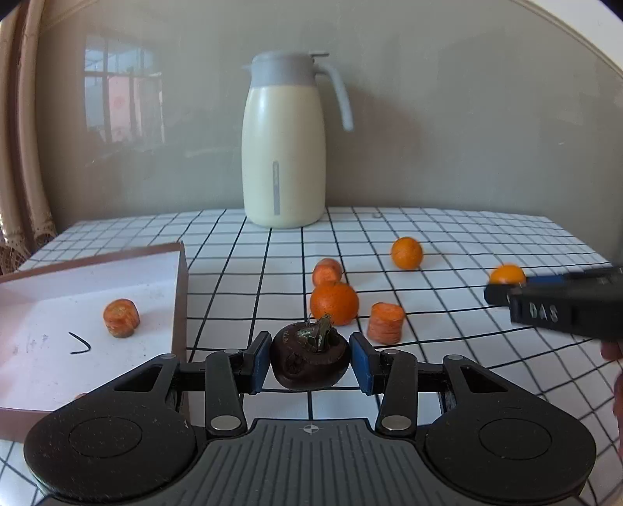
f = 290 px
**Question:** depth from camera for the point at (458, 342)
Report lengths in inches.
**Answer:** 9.1 in.

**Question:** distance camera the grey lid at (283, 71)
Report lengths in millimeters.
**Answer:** 341 mm.

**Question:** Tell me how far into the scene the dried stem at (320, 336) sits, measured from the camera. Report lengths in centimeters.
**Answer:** 13.1 cm.

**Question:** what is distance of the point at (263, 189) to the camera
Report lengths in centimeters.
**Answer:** 41.4 cm.

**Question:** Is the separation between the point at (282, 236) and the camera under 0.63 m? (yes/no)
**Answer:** Yes.

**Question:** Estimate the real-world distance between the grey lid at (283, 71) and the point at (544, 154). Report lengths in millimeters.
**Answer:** 642 mm.

